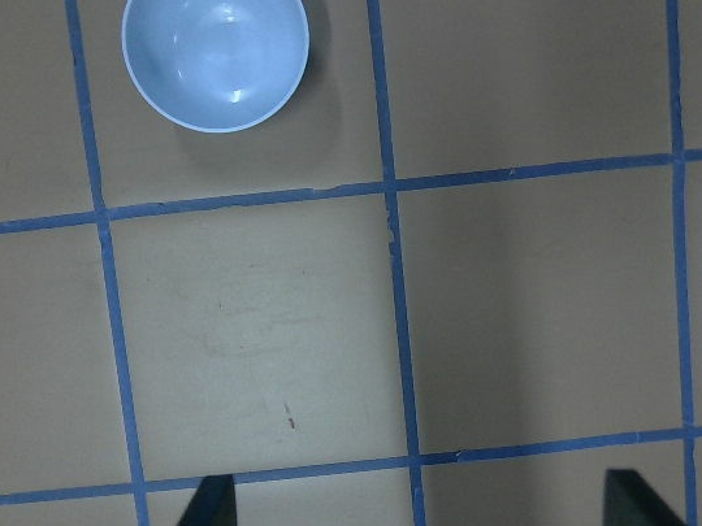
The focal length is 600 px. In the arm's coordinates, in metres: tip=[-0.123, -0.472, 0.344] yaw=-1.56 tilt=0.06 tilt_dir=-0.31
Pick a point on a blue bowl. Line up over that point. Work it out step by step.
Blue bowl: pixel (216, 37)
Spot straight below the gripper: (379, 312)
Offset right in the image: about -0.126 m
Offset up in the image: about 0.226 m
Image right, in the arm's axes = (cos(yaw), sin(yaw)) = (cos(-1.56), sin(-1.56)) = (0.011, -1.000)
Image up, in the arm's axes = (-sin(yaw), cos(yaw)) = (1.000, 0.011)
Move = offset right * image right + offset up * image up = -0.126 * (0.011, -1.000) + 0.226 * (1.000, 0.011) = (0.225, 0.128) m
Goal = tip + move = (-0.123, -0.472) + (0.225, 0.128) = (0.102, -0.344) m
Distance to move = sqrt(0.225^2 + 0.128^2) = 0.259 m
Lined up before moving (within 0.02 m)? 0.259 >= 0.02, so no
